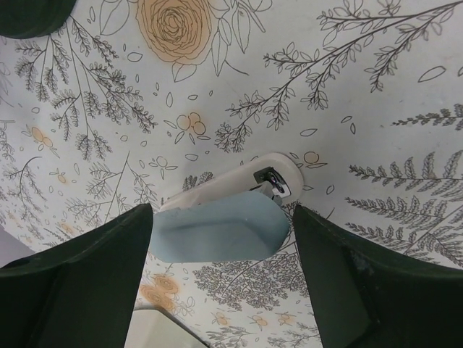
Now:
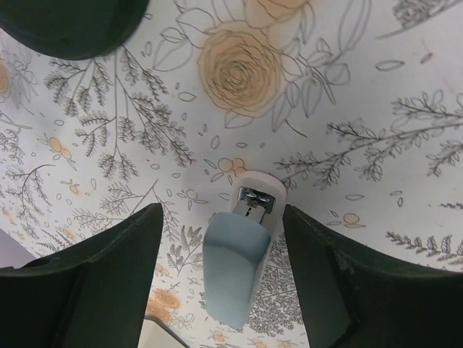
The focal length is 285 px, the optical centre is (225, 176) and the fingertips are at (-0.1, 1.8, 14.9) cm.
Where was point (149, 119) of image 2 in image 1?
[108, 89]
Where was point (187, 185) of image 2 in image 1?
[156, 152]
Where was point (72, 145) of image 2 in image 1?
[51, 131]
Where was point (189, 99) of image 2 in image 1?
[138, 59]
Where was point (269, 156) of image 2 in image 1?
[220, 104]
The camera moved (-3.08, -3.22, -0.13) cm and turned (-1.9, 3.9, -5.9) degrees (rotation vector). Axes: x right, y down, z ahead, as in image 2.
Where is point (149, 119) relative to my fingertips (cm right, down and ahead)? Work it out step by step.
In image 1: (108, 89)
Lens distortion: small
Without the rotation = (108, 89) rotated by (1.9, -3.9, 5.9) degrees = (94, 63)
Shift in y = 63 − 119 = -56 px
Pixels from centre = 63 − 176 = -113 px
Depth = (focal length × move down − pixels from centre × move ahead) ÷ shift = (285 × (-3.22) − (-113) × (-0.13)) ÷ (-56) = (-917.7 − 14.69) ÷ (-56) = -932.39 ÷ (-56) = 16.6 cm
Right of the camera = (x − centre x) × depth ÷ focal length = (149 − 225) × 16.6 ÷ 285 = -4.4 cm
Down from the camera = (y − centre y) × depth ÷ focal length = (119 − 176) × 16.6 ÷ 285 = -3.3 cm
Offset = (right, down, depth) − fingertips = (-4.4, -3.3, 16.6) − (-0.1, 1.8, 14.9) = (-4.3, -5.1, 1.7) cm
Would closing now pinch that exact spot? no
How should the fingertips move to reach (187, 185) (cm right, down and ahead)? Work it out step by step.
In image 1: (156, 152)
Lens distortion: small
Without the rotation = (156, 152) rotated by (1.9, -3.9, 5.9) degrees = (138, 134)
Shift in y = 134 − 185 = -51 px
Pixels from centre = 134 − 176 = -42 px
Depth = (focal length × move down − pixels from centre × move ahead) ÷ shift = (285 × (-3.22) − (-42) × (-0.13)) ÷ (-51) = (-917.7 − 5.46) ÷ (-51) = -923.16 ÷ (-51) = 18.1 cm
Right of the camera = (x − centre x) × depth ÷ focal length = (187 − 225) × 18.1 ÷ 285 = -2.4 cm
Down from the camera = (y − centre y) × depth ÷ focal length = (185 − 176) × 18.1 ÷ 285 = 0.6 cm
Offset = (right, down, depth) − fingertips = (-2.4, 0.6, 18.1) − (-0.1, 1.8, 14.9) = (-2.3, -1.2, 3.2) cm
Would closing now pinch that exact spot? no
